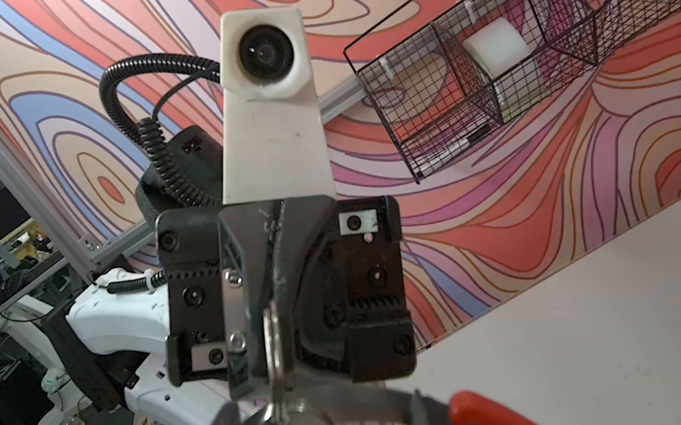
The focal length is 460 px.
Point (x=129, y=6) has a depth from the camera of 59.8cm.
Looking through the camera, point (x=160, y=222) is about 18.0cm away.
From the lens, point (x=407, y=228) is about 75.0cm away.
